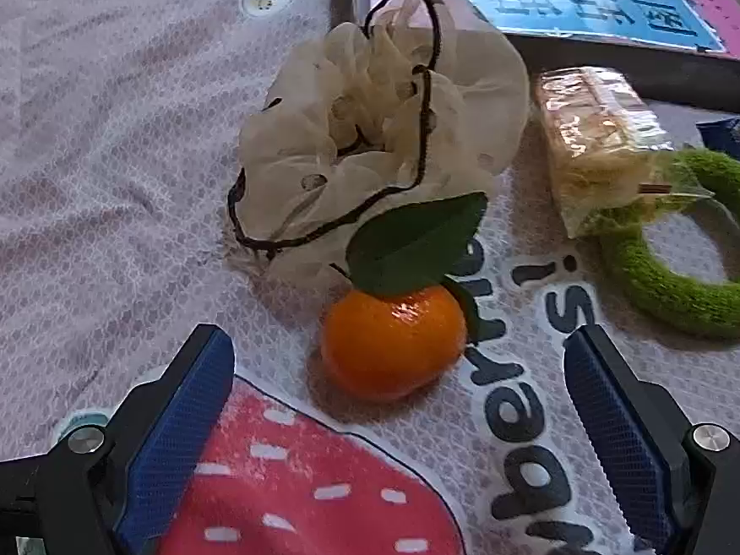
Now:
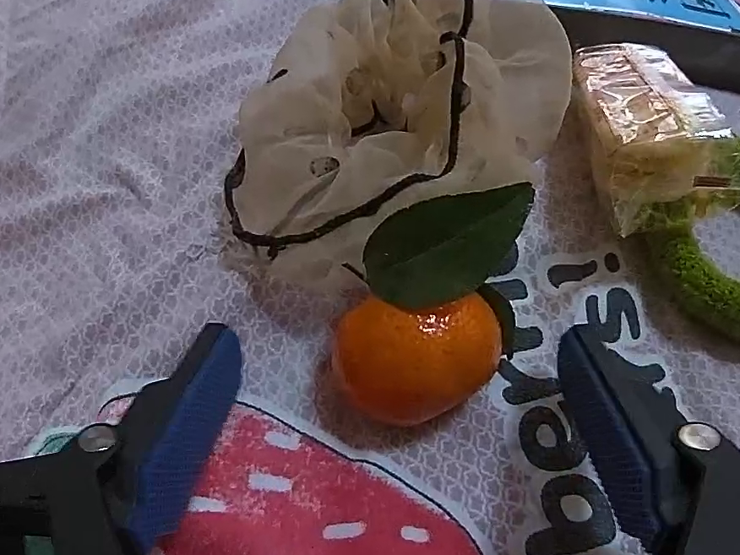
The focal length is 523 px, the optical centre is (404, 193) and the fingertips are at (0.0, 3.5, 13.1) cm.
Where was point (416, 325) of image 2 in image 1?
[390, 312]
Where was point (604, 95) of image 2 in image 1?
[561, 115]
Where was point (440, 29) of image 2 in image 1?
[413, 61]
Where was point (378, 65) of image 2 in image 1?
[359, 93]
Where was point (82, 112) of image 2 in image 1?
[96, 135]
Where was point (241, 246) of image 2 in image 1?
[243, 251]
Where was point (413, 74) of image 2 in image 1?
[390, 101]
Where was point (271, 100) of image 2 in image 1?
[266, 125]
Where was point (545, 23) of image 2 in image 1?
[504, 53]
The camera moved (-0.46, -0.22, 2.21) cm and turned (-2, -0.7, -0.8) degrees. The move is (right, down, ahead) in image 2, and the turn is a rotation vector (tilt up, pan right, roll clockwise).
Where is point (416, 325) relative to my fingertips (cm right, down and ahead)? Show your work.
In image 1: (390, 312)
Lens distortion: small
Without the rotation = (390, 312) rotated by (2, 0.7, 0.8) degrees = (395, 293)
Disparity in y = 293 - 325 = -32 px
Pixels from centre = 293 - 193 = 100 px
Depth = (focal length * move down - pixels from centre * move ahead) / disparity = (523 * (-0.22) - 100 * 2.21) / (-32) = (-115.06 - 221) / (-32) = -336.06 / (-32) = 10.5 cm
Right of the camera = (x - centre x) * depth / focal length = (416 - 404) * 10.5 / 523 = 0.2 cm
Down from the camera = (y - centre y) * depth / focal length = (325 - 193) * 10.5 / 523 = 2.7 cm
From the fingertips = (right, down, depth) - fingertips = (0.2, 2.7, 10.5) - (0.0, 3.5, 13.1) = (0.2, -0.8, -2.6) cm
Between the fingers? maybe
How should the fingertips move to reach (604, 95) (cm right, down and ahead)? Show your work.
In image 1: (561, 115)
Lens distortion: too large to triangulate
Depth by eye ≈ 15.0 cm
Right of the camera ≈ 6.1 cm
Down from the camera ≈ -3.0 cm
From the fingertips = (right, down, depth) - fingertips = (6.1, -3.0, 15.0) - (0.0, 3.5, 13.1) = (6.1, -6.5, 1.9) cm
Between the fingers? no
